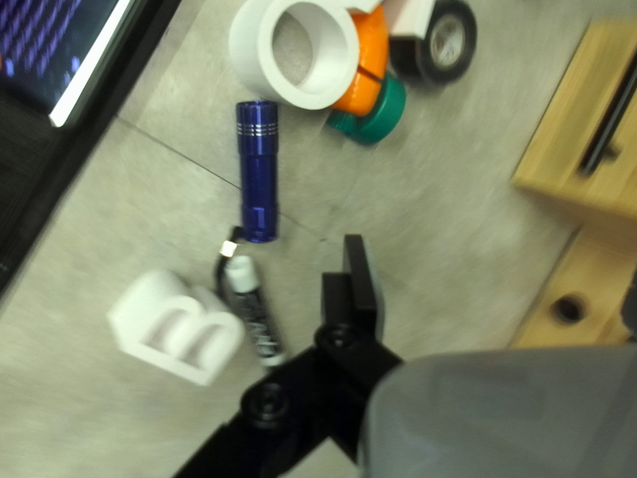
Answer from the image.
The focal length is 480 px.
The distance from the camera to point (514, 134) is 44 centimeters.
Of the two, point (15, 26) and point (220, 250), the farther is point (220, 250).
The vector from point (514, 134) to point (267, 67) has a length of 28 centimeters.
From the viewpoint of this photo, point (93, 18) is 23 centimeters away.
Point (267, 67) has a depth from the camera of 25 centimeters.
